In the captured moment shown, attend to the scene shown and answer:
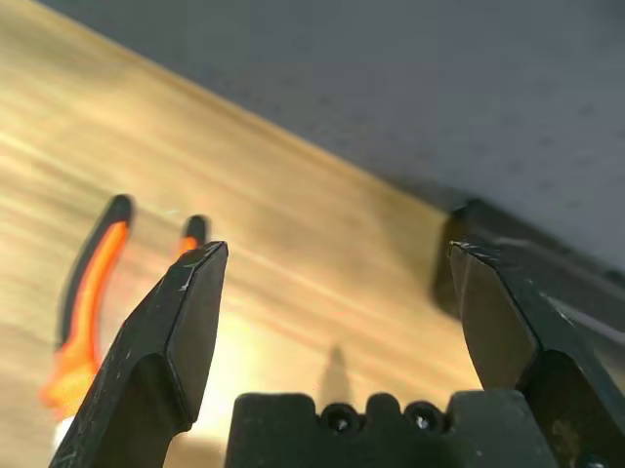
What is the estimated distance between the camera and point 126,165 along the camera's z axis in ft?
0.70

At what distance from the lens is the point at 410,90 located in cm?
20.3

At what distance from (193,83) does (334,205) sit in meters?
0.12

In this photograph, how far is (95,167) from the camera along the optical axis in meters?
0.21

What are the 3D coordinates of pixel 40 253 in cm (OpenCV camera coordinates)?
(-12.5, 1.0, 18.0)

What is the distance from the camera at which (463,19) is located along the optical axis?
0.17m

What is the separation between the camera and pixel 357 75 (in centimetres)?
20.7

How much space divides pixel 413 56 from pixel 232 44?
9.9 centimetres

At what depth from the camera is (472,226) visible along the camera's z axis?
23.3 centimetres

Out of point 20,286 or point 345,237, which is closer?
point 20,286

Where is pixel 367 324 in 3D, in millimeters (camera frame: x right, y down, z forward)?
(33, 51, 215)

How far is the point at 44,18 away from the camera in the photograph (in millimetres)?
242

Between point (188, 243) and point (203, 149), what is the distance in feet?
0.22

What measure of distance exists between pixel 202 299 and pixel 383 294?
0.477 ft

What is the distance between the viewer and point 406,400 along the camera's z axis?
0.20 metres

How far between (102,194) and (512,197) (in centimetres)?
23.5

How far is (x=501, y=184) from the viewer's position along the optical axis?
23.2 centimetres

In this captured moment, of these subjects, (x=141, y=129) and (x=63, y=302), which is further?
(x=141, y=129)

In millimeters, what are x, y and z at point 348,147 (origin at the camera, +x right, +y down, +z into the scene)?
(25, -54, 246)

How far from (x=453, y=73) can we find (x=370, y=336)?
0.14 meters
